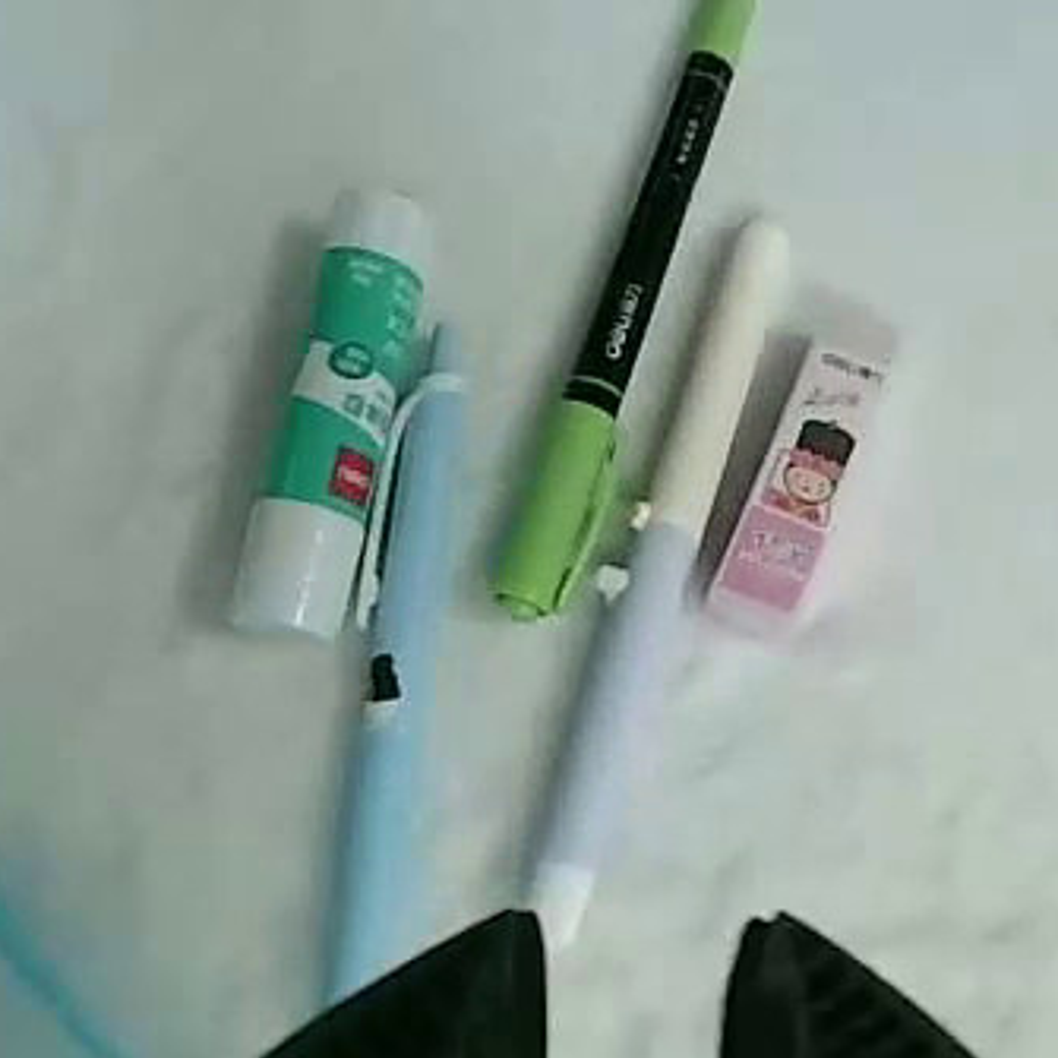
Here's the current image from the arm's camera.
Query: Which would survive longer if the image were gradually cropped from the left: the pink eraser or the white pen near <617, 709>?
Result: the pink eraser
Query: Coming at the pink eraser from the same side as the blue pen near <377, 885>: is that the right or left in the camera image?
Result: left
Query: In the camera's image, would moving the white pen near <617, 709> straight to the right head it toward the blue pen near <377, 885>?
Result: no
